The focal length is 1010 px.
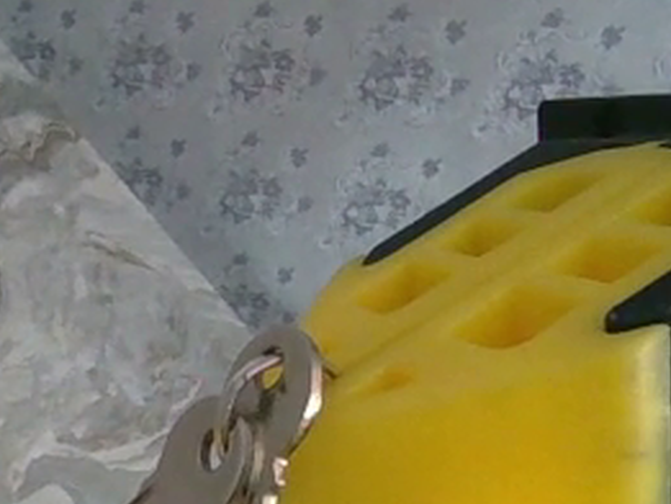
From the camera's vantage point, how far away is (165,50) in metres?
0.671

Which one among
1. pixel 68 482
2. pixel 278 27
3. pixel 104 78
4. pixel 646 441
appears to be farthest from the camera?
pixel 104 78

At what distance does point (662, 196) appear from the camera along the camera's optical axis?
11.6cm

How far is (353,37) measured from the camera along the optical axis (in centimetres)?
63.6

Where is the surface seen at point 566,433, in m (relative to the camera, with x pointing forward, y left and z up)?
(0.091, -0.020, -0.016)

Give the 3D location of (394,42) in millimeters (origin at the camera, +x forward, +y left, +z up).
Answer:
(631, -34, 127)

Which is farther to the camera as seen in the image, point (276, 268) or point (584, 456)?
point (276, 268)

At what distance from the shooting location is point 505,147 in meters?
0.638

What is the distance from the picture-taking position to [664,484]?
0.304 feet

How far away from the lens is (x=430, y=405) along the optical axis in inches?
3.69

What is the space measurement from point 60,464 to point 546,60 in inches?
14.12

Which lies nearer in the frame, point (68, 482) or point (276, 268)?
point (68, 482)

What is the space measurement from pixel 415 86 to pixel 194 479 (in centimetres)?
55.1

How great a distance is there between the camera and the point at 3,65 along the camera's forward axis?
618 millimetres

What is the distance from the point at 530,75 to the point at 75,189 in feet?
0.915

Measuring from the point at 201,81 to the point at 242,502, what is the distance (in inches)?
23.45

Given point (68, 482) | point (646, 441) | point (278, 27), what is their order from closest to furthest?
point (646, 441), point (68, 482), point (278, 27)

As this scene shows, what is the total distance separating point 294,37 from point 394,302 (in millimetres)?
543

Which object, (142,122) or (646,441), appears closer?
(646,441)

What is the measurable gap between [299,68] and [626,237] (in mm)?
558

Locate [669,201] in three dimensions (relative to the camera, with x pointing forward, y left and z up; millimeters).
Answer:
(116, -35, 5)

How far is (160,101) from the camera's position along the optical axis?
27.02 inches

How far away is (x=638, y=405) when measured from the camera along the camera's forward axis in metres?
0.090
